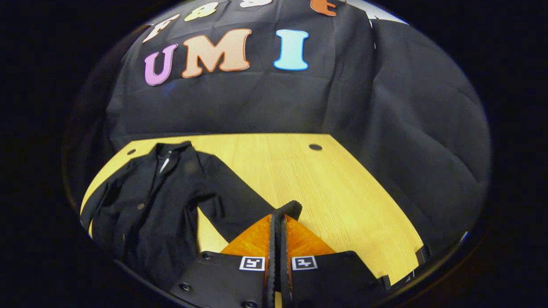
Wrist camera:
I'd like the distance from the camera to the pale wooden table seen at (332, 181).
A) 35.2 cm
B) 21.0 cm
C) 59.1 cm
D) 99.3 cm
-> A
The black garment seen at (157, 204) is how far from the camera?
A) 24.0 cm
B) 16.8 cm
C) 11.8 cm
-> A
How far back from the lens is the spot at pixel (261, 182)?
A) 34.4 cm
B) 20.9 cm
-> A
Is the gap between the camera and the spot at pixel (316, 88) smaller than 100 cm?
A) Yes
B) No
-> A
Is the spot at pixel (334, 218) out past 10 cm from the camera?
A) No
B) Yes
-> B
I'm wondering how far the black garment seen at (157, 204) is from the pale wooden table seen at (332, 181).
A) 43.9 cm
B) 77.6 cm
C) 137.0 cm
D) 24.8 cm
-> A
